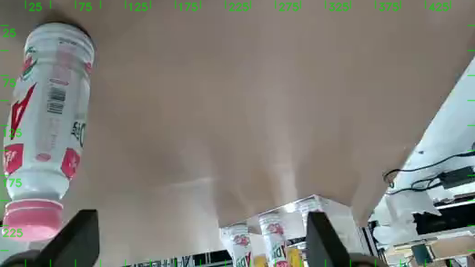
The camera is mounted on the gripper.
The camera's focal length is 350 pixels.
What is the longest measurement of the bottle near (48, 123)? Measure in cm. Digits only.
20.4
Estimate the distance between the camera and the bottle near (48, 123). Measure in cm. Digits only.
29.3
